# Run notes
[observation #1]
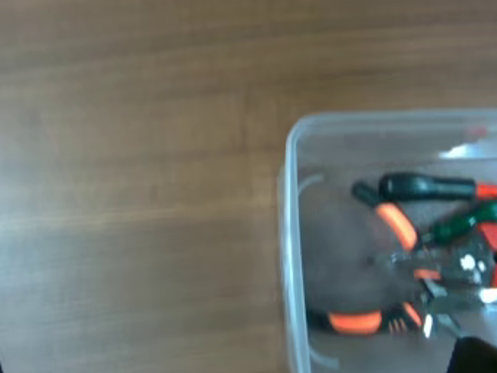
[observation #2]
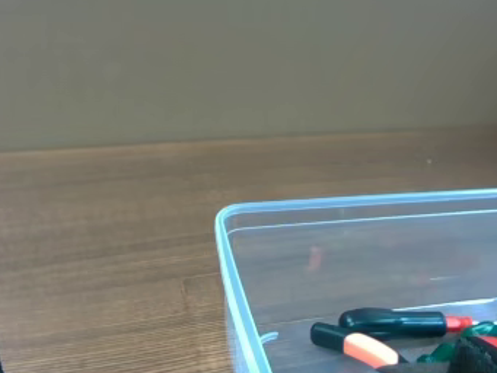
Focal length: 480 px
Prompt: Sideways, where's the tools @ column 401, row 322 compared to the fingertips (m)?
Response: right by 0.121

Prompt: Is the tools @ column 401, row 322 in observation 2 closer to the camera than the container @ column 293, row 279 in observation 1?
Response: No

